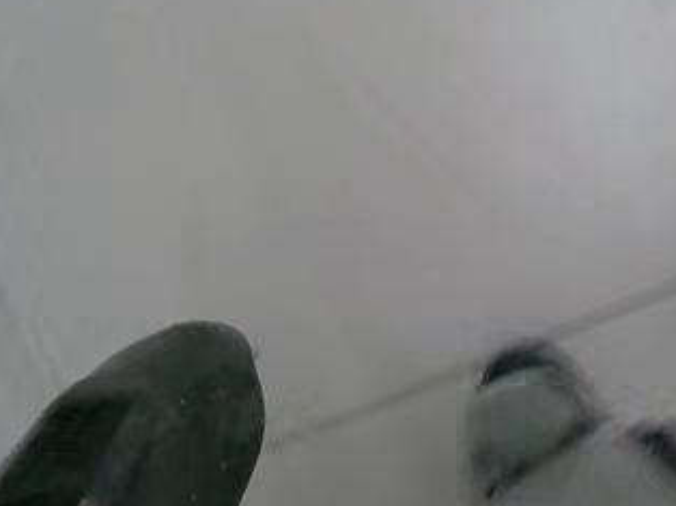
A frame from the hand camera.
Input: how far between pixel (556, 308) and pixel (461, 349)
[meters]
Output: 0.074 meters
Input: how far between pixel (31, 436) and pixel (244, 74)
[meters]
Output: 0.577 meters
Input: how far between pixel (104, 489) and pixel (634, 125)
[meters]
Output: 0.595 meters
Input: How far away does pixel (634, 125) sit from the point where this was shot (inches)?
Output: 23.9 inches
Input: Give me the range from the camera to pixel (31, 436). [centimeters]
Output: 7.6 centimeters
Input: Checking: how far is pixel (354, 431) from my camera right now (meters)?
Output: 0.631 meters
